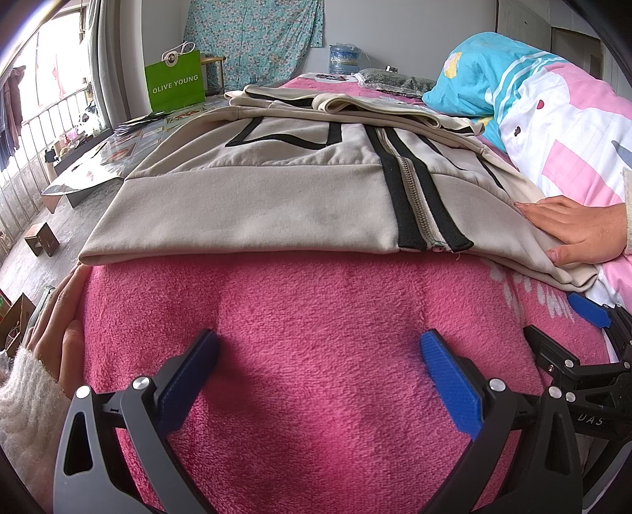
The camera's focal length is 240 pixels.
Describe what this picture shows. A beige garment with a zip and black stripes lies on a bed with a fuzzy pink cover, with a person's hands at either side and black and blue gripper jaws in the foreground.
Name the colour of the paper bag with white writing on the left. The bag is bright green.
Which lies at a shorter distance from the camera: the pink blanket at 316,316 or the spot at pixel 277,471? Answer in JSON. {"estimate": "spot at pixel 277,471"}
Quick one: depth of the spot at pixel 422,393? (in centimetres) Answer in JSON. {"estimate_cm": 9.0}
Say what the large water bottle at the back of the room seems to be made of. Clear plastic
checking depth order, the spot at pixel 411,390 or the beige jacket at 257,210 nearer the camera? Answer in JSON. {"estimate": "spot at pixel 411,390"}
